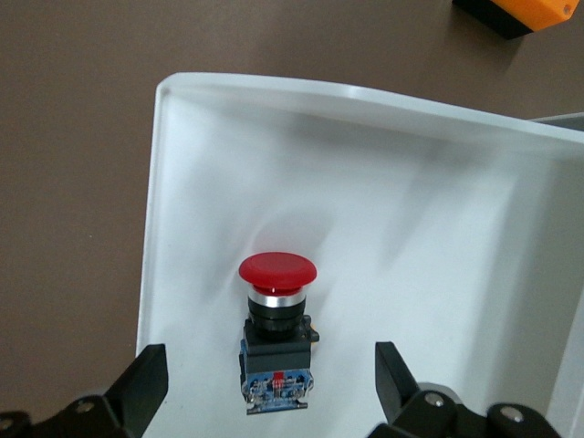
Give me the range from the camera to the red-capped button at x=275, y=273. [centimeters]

The red-capped button at x=275, y=273 sits about 16.5 cm away.

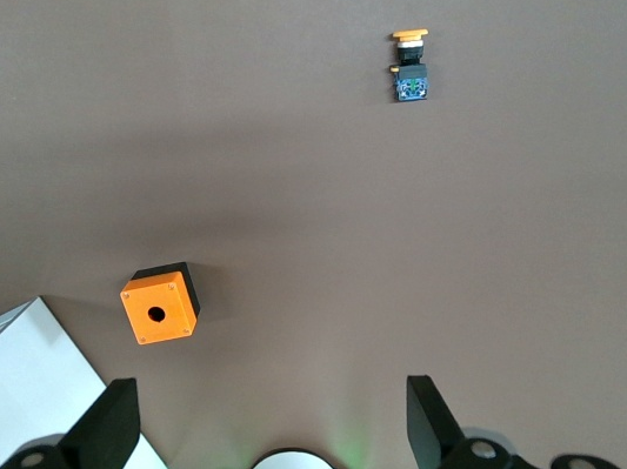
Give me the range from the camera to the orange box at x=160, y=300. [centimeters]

The orange box at x=160, y=300 sits about 56.4 cm away.

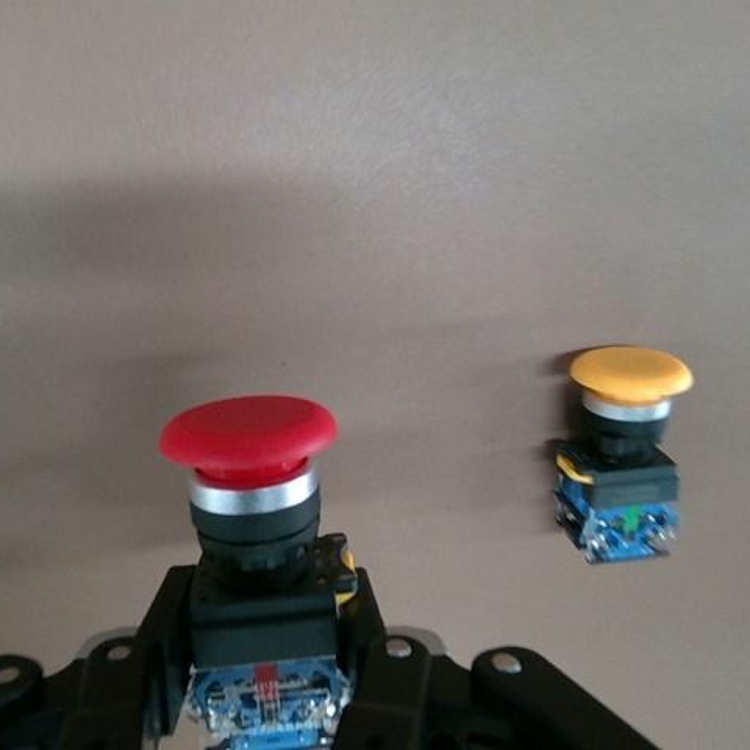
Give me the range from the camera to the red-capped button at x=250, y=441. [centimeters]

The red-capped button at x=250, y=441 sits about 12.3 cm away.

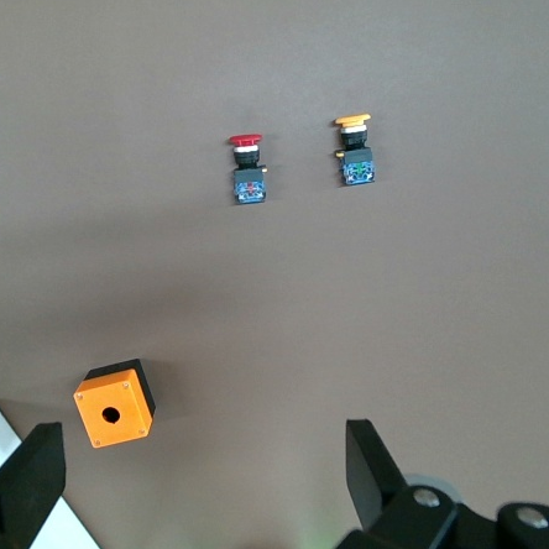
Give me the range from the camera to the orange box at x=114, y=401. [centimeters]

The orange box at x=114, y=401 sits about 57.6 cm away.

